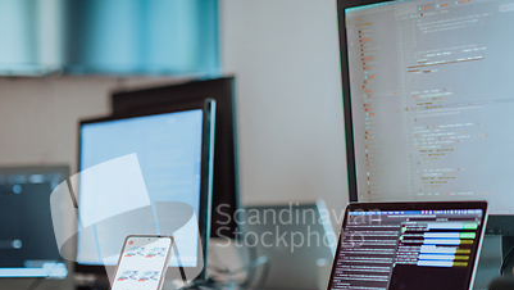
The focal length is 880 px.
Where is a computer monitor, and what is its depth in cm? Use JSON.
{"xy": [145, 182], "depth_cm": 174.2}
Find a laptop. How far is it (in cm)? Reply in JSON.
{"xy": [399, 279], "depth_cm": 129.2}
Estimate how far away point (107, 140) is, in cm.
183.0
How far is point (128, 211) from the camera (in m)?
1.755
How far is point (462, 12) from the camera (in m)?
1.402
